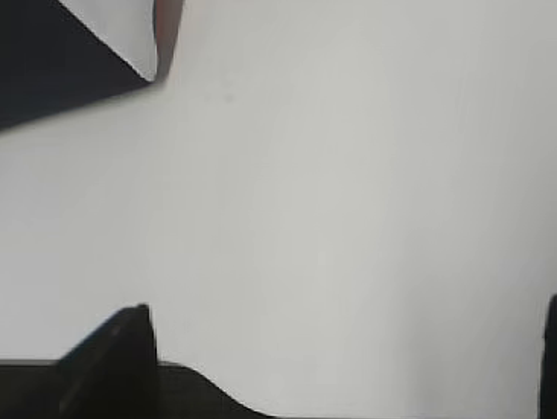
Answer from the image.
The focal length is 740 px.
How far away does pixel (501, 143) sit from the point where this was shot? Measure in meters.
roughly 0.352 meters

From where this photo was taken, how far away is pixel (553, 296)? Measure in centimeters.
roughly 32.1 centimeters

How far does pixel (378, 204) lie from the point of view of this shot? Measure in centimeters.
roughly 35.9 centimeters

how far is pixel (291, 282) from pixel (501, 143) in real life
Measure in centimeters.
roughly 12.1 centimeters

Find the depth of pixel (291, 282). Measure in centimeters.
roughly 35.8 centimeters

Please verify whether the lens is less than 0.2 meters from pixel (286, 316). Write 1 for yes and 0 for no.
0

